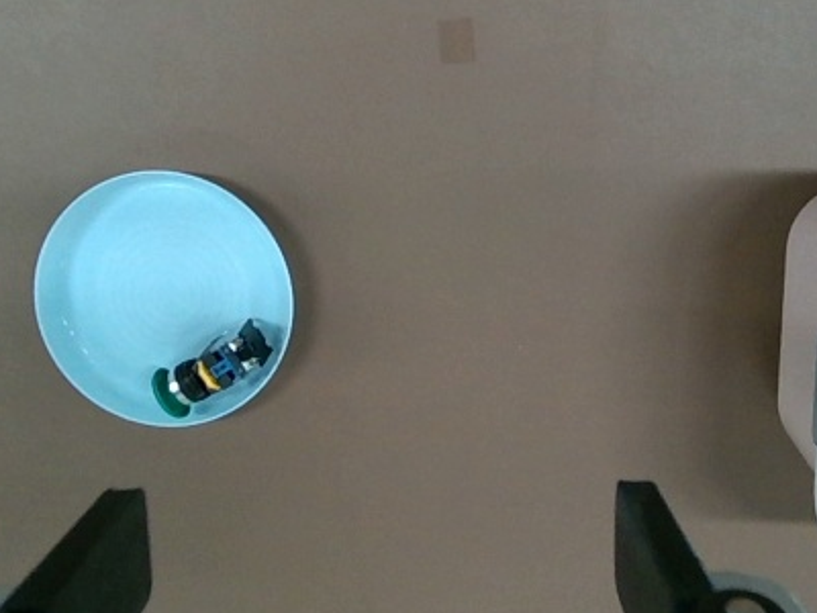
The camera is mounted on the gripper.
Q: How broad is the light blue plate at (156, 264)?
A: 184 mm
